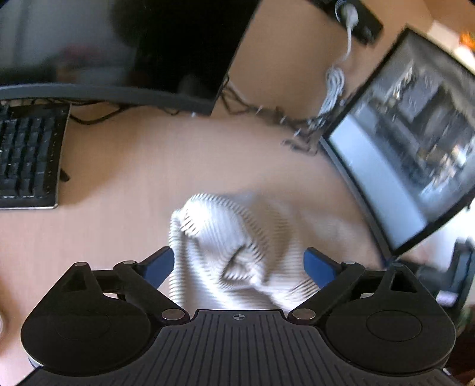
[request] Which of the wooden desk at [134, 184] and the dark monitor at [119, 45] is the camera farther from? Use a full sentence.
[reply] Looking at the wooden desk at [134, 184] and the dark monitor at [119, 45], the one further back is the wooden desk.
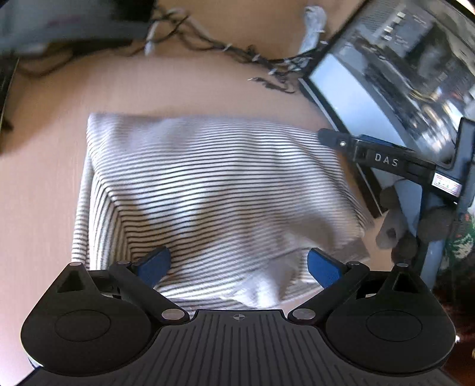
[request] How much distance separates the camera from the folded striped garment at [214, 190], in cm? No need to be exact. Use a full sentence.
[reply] The distance from the camera to the folded striped garment at [214, 190] comes out to 16 centimeters.
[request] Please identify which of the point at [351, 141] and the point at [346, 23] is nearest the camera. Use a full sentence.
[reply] In the comparison between the point at [351, 141] and the point at [346, 23], the closer to the camera is the point at [351, 141].
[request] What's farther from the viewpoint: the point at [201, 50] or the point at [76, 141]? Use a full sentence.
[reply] Between the point at [201, 50] and the point at [76, 141], the one lying at greater depth is the point at [201, 50].
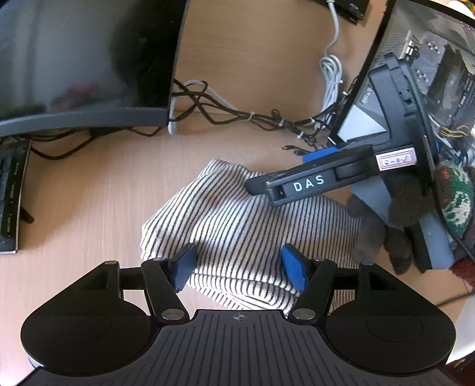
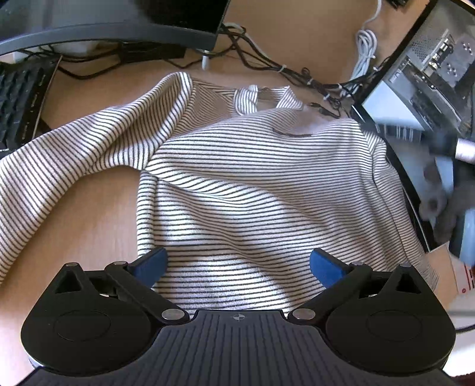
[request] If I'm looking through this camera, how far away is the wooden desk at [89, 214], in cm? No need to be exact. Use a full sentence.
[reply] In camera coordinates, the wooden desk at [89, 214] has a depth of 14 centimeters.
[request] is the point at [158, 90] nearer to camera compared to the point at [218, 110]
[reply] yes
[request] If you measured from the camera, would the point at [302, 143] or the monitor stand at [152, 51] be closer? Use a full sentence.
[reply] In the depth comparison of the point at [302, 143] and the monitor stand at [152, 51], the closer one is the point at [302, 143].
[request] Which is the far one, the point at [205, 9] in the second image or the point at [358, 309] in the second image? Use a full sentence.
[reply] Seen from the camera, of the point at [205, 9] in the second image and the point at [358, 309] in the second image the further one is the point at [205, 9] in the second image.
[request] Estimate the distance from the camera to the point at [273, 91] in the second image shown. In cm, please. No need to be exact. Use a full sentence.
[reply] The point at [273, 91] in the second image shown lies at roughly 39 centimeters from the camera.
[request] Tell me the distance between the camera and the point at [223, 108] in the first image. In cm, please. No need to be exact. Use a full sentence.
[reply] Seen from the camera, the point at [223, 108] in the first image lies at a depth of 45 centimeters.
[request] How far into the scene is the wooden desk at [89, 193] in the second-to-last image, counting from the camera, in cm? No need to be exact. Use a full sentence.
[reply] The distance from the camera to the wooden desk at [89, 193] in the second-to-last image comes out to 21 centimeters.
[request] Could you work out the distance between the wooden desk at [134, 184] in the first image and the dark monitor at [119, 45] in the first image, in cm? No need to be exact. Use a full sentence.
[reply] As the crow flies, the wooden desk at [134, 184] in the first image to the dark monitor at [119, 45] in the first image is 16 centimeters.
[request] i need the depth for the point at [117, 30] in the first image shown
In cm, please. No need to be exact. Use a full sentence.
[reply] The camera sees the point at [117, 30] in the first image shown at a depth of 14 centimeters.
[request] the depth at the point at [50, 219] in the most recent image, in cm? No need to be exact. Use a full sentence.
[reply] In camera coordinates, the point at [50, 219] in the most recent image has a depth of 13 centimeters.
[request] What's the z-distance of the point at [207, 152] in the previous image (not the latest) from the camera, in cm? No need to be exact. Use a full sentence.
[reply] The depth of the point at [207, 152] in the previous image (not the latest) is 32 centimeters.
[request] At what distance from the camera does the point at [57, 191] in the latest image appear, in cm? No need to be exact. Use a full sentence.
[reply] The camera sees the point at [57, 191] in the latest image at a depth of 13 centimeters.
